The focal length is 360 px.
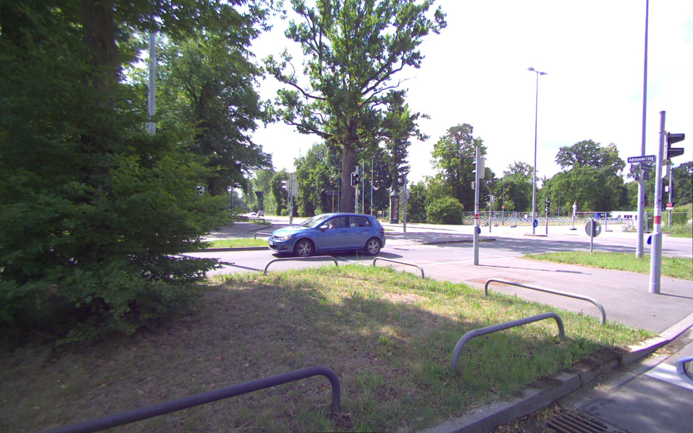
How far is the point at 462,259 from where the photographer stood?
11241mm

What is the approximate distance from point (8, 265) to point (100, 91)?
172cm

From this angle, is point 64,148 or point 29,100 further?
point 64,148

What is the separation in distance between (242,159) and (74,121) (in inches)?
1075

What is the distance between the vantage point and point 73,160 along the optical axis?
12.1 ft

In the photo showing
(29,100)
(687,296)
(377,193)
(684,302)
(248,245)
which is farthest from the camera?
(377,193)

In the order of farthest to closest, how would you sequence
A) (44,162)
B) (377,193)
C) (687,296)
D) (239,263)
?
1. (377,193)
2. (239,263)
3. (687,296)
4. (44,162)

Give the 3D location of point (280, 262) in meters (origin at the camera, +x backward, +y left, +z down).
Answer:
(-9.95, 1.91, 1.18)

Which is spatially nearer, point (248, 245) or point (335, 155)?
point (248, 245)

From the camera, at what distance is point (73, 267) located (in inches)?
135

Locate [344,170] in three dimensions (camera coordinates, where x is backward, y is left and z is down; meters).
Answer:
(-24.61, 0.31, -3.25)

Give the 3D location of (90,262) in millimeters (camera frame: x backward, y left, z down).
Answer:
(-3377, 2462, 400)

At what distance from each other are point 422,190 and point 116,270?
186 feet

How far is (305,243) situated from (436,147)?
241ft

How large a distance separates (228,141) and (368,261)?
25.5 meters

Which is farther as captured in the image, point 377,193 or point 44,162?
point 377,193

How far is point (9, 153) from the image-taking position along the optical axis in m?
3.83

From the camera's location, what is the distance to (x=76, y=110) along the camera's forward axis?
3.62 metres

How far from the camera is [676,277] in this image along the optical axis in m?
8.56

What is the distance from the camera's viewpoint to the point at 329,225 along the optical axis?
12.0 m

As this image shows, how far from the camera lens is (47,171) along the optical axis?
392cm

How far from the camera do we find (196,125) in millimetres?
4622

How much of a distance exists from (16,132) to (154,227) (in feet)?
5.23
